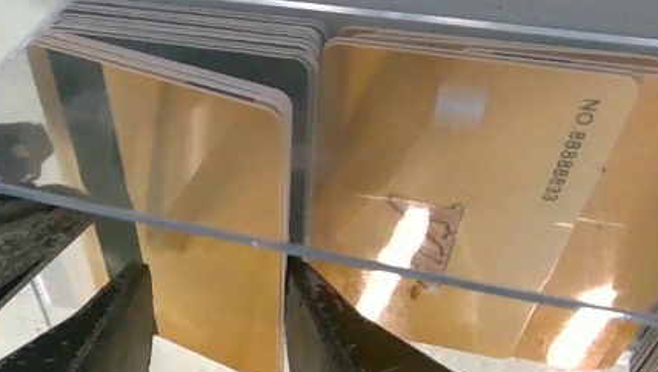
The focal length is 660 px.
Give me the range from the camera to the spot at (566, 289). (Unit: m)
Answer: The camera is 0.153 meters from the spot at (566, 289).
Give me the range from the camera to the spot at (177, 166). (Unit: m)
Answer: The camera is 0.112 meters from the spot at (177, 166).
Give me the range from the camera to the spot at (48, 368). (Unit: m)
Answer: The camera is 0.081 meters from the spot at (48, 368).
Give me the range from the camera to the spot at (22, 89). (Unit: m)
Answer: The camera is 0.111 meters from the spot at (22, 89).
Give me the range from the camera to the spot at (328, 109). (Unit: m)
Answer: The camera is 0.125 meters from the spot at (328, 109).
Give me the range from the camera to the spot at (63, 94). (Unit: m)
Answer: The camera is 0.113 meters from the spot at (63, 94).
